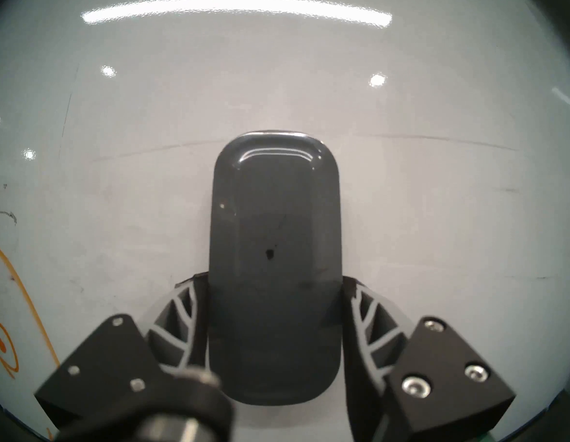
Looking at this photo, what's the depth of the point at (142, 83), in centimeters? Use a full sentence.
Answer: The camera is separated from the point at (142, 83) by 12.6 centimeters.
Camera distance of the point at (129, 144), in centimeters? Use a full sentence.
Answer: In this image, the depth of the point at (129, 144) is roughly 12.4 centimeters.
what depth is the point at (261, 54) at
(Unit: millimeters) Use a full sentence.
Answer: The point at (261, 54) lies at roughly 134 millimeters from the camera.
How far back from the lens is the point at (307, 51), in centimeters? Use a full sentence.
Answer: The point at (307, 51) appears at a camera distance of 13.7 centimeters.
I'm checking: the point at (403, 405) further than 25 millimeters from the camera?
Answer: Yes.
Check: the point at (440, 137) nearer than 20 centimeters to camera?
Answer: Yes.
